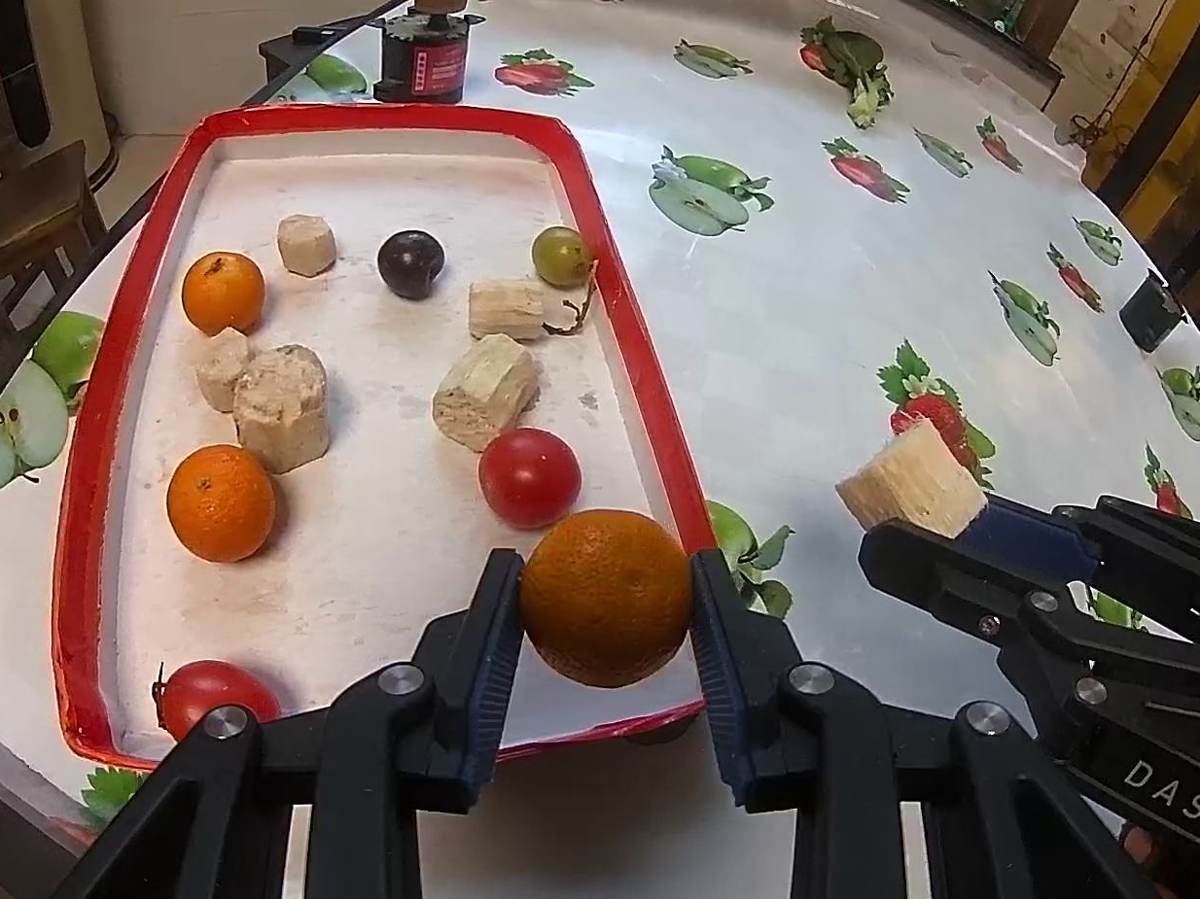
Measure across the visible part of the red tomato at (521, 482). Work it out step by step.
Physical size ~ 3.2 cm
Edges: (489, 506), (570, 447)
Size in pixels = sqrt((570 - 489)**2 + (506 - 447)**2) = 100 px
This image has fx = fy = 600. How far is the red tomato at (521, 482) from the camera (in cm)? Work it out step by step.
Depth = focal length * physical size / size in pixels = 600 * 3.2 / 100 = 19.2 cm
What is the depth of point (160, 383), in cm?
18.7
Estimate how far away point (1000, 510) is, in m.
0.136
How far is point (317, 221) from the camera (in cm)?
22.8
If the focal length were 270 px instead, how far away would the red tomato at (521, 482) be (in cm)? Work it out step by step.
Depth = focal length * physical size / size in pixels = 270 * 3.2 / 100 = 8.6 cm
